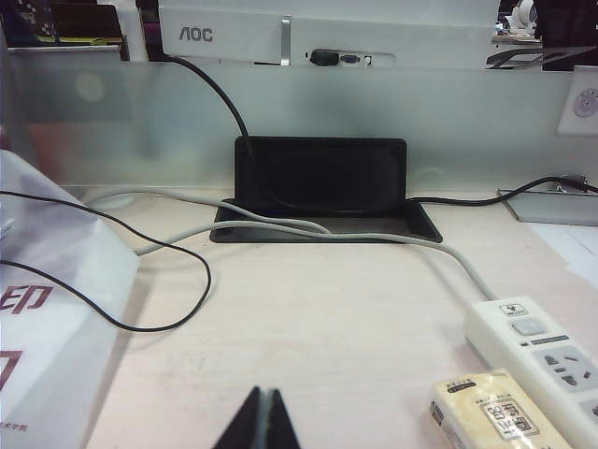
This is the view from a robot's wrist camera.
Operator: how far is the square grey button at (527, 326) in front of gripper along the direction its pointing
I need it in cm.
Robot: 16.7 centimeters.
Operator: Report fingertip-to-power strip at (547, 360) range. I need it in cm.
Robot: 24.9 centimeters.
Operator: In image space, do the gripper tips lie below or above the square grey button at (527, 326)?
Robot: Below.
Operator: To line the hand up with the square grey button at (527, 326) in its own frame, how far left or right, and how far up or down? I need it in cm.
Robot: Right: 16.4 centimeters, down: 13.0 centimeters.
